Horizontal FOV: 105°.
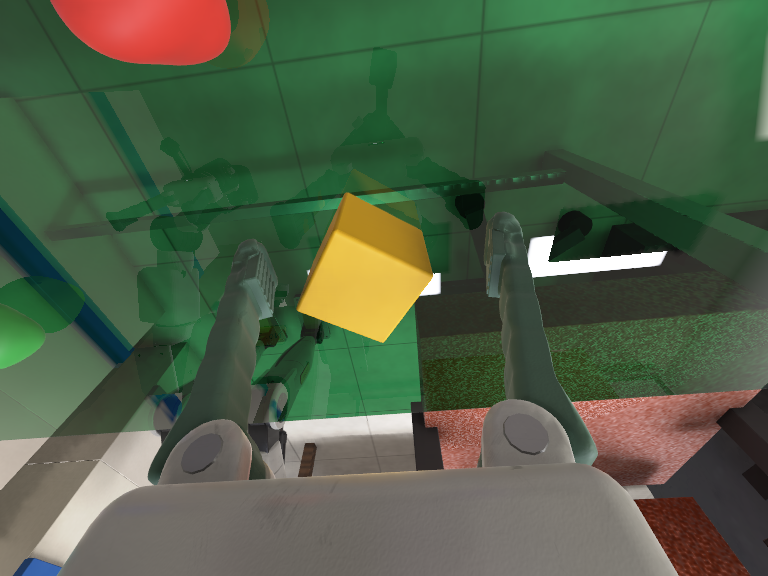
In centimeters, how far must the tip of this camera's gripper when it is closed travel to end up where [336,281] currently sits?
3.8

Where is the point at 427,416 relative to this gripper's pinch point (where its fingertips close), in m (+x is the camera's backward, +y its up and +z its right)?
(-0.394, -0.271, 0.089)

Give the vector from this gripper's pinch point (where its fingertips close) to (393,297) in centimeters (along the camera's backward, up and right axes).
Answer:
(2.0, -2.8, 1.0)

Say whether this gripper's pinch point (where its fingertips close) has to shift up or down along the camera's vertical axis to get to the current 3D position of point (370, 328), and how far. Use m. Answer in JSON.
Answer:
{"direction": "down", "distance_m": 0.046}

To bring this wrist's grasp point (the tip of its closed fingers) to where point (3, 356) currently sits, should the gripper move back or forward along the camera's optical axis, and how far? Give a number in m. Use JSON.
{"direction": "forward", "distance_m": 0.034}

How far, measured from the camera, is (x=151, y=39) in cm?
10.0

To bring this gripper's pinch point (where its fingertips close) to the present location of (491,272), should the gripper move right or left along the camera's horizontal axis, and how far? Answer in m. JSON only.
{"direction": "right", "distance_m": 0.055}

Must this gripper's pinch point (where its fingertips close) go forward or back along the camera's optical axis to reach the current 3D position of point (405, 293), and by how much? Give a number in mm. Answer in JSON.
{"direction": "back", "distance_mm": 22}

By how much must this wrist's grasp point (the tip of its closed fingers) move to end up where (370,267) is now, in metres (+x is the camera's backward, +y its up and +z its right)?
(0.031, -0.013, -0.002)

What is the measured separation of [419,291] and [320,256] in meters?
0.053

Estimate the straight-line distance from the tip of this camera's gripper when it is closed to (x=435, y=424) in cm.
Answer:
51.7

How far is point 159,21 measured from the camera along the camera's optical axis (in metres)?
0.098

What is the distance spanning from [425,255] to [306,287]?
66 millimetres

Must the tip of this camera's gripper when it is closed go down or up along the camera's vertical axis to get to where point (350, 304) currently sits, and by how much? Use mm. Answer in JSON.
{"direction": "down", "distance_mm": 31}

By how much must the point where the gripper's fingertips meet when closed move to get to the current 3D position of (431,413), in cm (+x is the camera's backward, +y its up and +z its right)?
(-38.8, -26.3, 9.6)

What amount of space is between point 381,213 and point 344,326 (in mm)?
71

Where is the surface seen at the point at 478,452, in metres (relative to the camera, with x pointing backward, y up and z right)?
(-0.654, -0.365, 0.210)

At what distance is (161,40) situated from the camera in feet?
0.335

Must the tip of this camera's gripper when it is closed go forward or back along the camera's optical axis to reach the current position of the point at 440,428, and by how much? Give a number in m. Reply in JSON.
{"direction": "forward", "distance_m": 0.420}

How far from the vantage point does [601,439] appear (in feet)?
2.044
